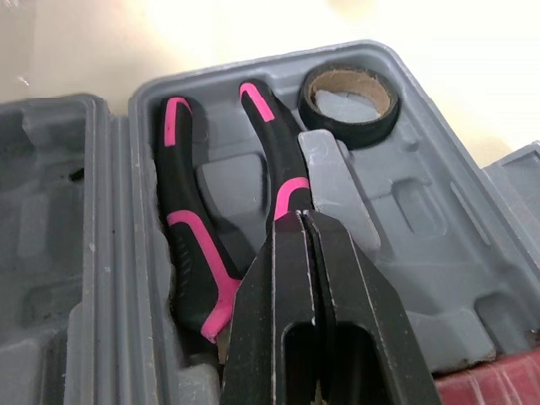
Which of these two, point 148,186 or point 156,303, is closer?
point 156,303

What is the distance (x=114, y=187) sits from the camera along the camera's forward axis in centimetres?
10.8

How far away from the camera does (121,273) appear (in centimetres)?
9.3

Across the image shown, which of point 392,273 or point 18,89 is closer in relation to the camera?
point 392,273

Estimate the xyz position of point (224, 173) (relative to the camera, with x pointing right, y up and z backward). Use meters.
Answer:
(-0.017, 0.010, -0.123)

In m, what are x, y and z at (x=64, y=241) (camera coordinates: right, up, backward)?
(-0.070, -0.014, -0.113)

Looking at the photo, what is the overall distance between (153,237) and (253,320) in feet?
0.176

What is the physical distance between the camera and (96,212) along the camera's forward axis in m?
0.103

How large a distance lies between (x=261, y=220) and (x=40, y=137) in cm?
9.2

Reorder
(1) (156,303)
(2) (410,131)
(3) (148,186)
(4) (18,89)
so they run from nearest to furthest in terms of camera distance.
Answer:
(1) (156,303), (3) (148,186), (2) (410,131), (4) (18,89)

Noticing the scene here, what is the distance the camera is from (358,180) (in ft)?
0.397

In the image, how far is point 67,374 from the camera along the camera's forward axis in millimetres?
81

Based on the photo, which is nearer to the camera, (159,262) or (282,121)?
(159,262)

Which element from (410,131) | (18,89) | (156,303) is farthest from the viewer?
(18,89)

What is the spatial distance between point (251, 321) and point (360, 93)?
116 millimetres

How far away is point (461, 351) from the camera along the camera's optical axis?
89 mm

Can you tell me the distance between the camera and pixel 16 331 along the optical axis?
0.319 feet

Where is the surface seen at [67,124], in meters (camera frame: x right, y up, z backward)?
(-0.078, 0.030, -0.127)

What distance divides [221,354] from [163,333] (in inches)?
0.65

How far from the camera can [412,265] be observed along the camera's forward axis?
10.5cm

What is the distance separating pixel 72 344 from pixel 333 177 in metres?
0.089

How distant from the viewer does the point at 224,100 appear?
0.462 feet

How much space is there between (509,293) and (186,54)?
0.167 metres
